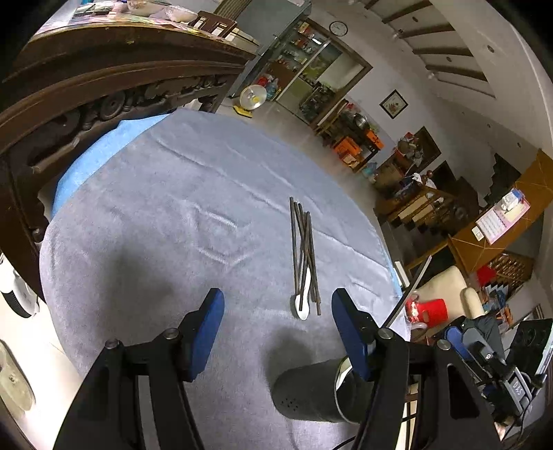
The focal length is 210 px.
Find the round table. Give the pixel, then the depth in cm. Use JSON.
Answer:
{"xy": [156, 215], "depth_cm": 24.8}

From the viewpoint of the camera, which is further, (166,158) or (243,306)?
(166,158)

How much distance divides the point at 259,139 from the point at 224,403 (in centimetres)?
62.7

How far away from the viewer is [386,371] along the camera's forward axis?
5.4 cm

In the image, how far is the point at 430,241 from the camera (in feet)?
8.767

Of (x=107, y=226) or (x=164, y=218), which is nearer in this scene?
(x=107, y=226)

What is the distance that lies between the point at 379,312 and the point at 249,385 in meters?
0.383

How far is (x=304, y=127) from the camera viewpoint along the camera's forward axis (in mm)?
3732

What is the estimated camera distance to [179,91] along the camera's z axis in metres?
0.405

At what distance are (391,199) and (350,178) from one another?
0.830m

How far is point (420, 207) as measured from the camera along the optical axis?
2767 mm

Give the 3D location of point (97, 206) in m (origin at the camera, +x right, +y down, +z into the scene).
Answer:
(-0.222, -0.038, 0.194)

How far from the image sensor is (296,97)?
403.5 cm

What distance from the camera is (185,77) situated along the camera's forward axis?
1.218 ft

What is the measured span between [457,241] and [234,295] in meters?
2.410

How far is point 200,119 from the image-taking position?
452mm

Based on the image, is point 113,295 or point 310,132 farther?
point 310,132

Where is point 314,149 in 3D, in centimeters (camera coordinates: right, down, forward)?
(62.0, -142.0, 318.7)
